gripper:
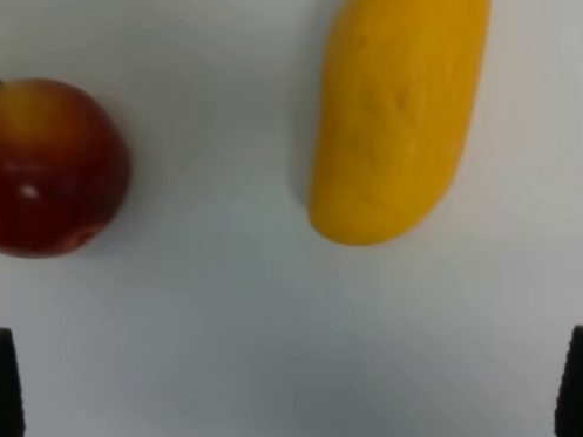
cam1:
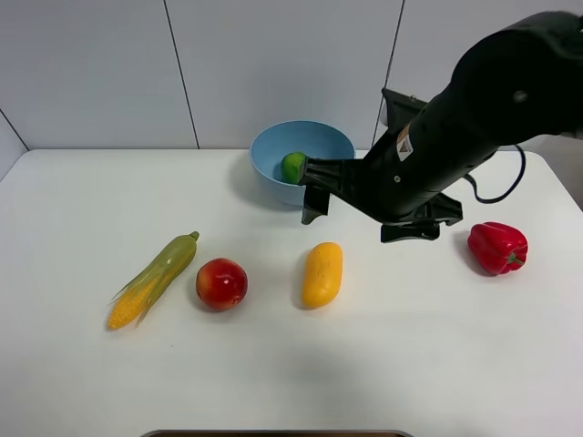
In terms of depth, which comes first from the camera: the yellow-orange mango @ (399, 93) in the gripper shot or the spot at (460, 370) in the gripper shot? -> yellow-orange mango @ (399, 93) in the gripper shot
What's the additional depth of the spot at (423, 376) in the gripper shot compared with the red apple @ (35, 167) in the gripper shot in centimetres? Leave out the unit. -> 5.6
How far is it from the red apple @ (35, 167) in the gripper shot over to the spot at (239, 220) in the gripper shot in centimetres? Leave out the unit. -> 10.5
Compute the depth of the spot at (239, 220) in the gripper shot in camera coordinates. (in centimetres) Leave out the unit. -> 33.6
